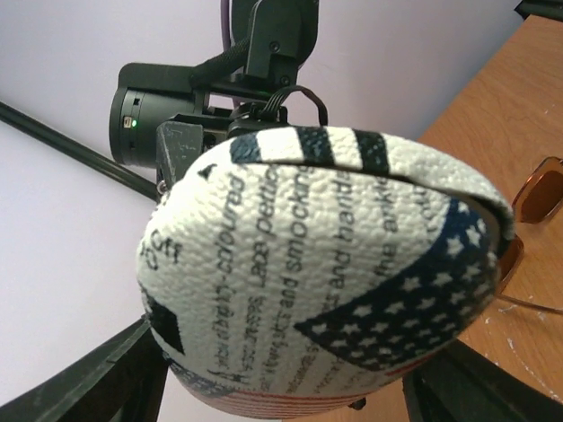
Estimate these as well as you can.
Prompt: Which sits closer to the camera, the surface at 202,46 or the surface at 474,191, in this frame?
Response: The surface at 474,191.

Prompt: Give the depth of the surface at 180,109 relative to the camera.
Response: 23.0 centimetres.

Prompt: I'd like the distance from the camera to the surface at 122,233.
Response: 76.3 centimetres.

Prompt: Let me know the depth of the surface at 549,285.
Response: 31.9 centimetres.

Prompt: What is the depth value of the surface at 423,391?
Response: 8.6 centimetres.

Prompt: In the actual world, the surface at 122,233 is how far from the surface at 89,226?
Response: 6.7 centimetres.

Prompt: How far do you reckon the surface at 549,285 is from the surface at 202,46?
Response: 65.0 centimetres.

